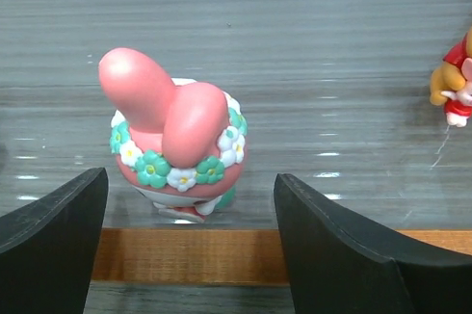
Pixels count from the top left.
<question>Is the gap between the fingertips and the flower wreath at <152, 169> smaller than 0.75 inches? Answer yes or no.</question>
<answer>no</answer>
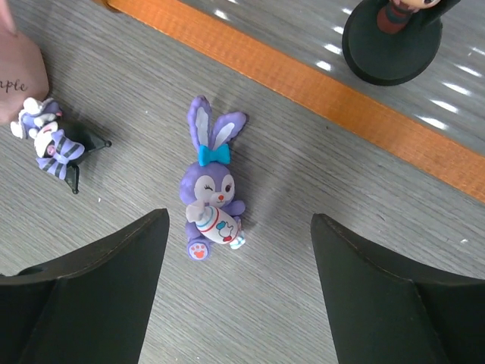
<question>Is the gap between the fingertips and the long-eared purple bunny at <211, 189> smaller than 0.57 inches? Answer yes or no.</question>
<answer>no</answer>
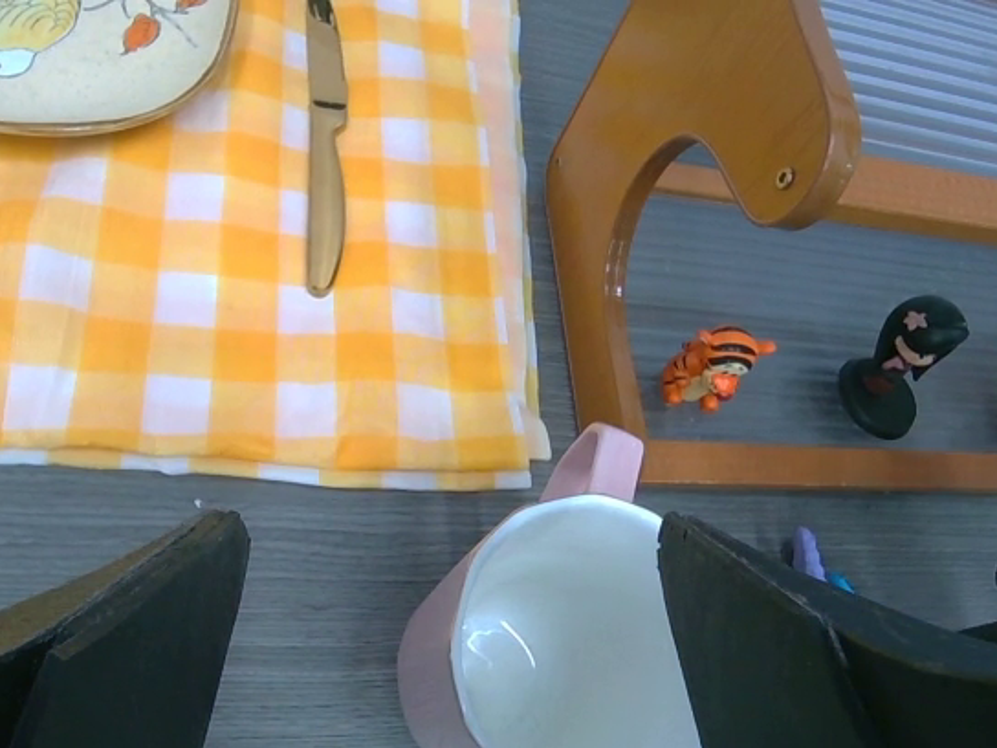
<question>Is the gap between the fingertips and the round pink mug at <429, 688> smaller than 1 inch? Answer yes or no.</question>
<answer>no</answer>
